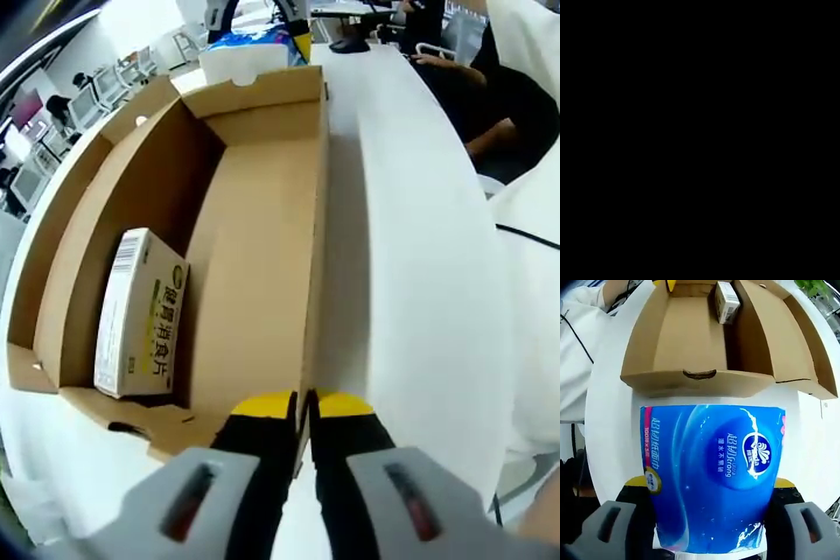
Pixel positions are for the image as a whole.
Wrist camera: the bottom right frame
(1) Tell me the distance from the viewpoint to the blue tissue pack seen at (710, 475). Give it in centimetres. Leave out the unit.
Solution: 6
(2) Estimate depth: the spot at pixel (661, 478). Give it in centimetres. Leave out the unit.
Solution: 6
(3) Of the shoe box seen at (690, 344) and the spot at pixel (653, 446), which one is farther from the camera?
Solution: shoe box seen at (690, 344)
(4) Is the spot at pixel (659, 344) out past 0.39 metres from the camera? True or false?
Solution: false
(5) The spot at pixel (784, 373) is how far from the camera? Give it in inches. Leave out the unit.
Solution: 4
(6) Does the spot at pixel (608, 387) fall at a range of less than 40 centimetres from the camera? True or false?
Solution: true
